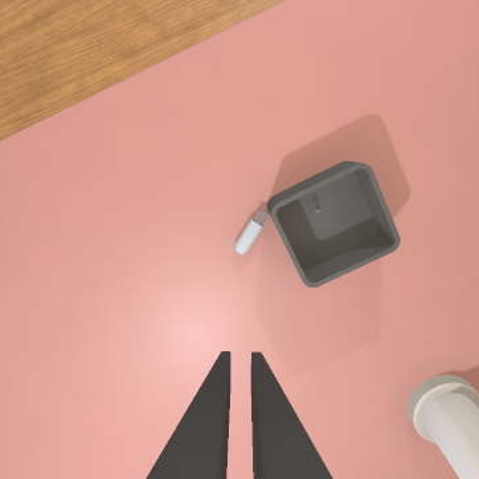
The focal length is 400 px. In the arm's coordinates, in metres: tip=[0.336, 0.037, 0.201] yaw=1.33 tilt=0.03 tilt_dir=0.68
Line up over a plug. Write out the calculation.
Plug: at (250, 232)
Going straight down, the gripper lands at: (236, 223)
Error right in the image ≈ 0.015 m
Error up in the image ≈ -0.008 m
Image right, in the arm's axes = (cos(yaw), sin(yaw)) = (cos(1.33), sin(1.33)) = (0.238, 0.971)
Image up, in the arm's axes = (-sin(yaw), cos(yaw)) = (-0.971, 0.238)
Move = error right · image right + error up · image up = 0.015 · (0.238, 0.971) + (-0.008) · (-0.971, 0.238) = (0.011, 0.013) m
Goal = tip + move = (0.336, 0.037) + (0.011, 0.013) = (0.347, 0.050) m
Distance to move = √(0.011² + 0.013²) = 0.017 m
Lined up already (within 0.02 m)? 0.017 < 0.02, so yes
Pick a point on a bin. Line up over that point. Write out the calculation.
Bin: at (338, 224)
Going straight down, the gripper lands at: (236, 223)
Error right in the image ≈ 0.115 m
Error up in the image ≈ 0.000 m
Image right, in the arm's axes = (cos(yaw), sin(yaw)) = (cos(1.33), sin(1.33)) = (0.238, 0.971)
Image up, in the arm's axes = (-sin(yaw), cos(yaw)) = (-0.971, 0.238)
Move = error right · image right + error up · image up = 0.115 · (0.238, 0.971) + 0.000 · (-0.971, 0.238) = (0.027, 0.112) m
Goal = tip + move = (0.336, 0.037) + (0.027, 0.112) = (0.363, 0.149) m
Distance to move = √(0.027² + 0.112²) = 0.115 m
Lined up already (within 0.02 m)? 0.115 ≥ 0.02, so no
